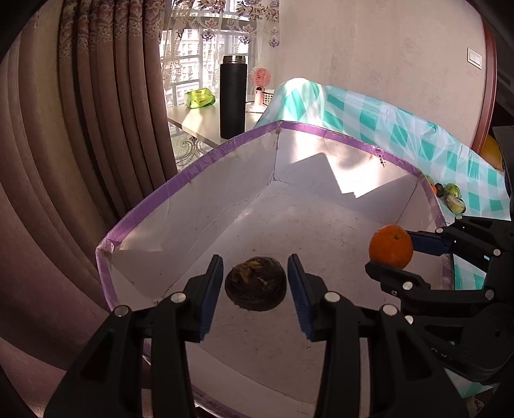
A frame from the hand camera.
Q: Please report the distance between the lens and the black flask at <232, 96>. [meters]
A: Maybe 0.411 m.
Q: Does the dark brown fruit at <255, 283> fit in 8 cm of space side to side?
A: Yes
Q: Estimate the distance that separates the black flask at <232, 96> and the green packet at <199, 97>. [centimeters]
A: I'd say 49.3 cm.
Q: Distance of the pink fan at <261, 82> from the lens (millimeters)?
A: It's roughly 714 mm from the lens.
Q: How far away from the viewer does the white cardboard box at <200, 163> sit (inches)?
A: Its depth is about 7.9 in.
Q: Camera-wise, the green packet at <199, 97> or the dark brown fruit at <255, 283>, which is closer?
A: The dark brown fruit is nearer.
